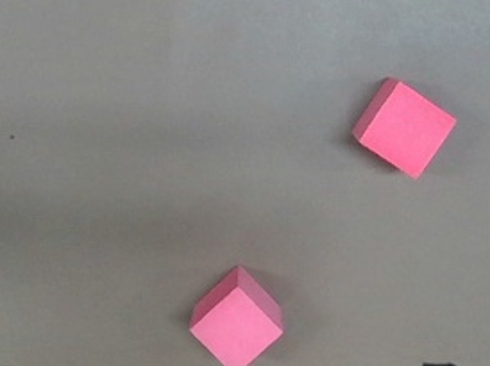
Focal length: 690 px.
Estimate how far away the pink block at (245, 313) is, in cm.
60.4
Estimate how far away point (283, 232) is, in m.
0.653
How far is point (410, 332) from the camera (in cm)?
66.5
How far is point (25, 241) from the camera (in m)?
0.655
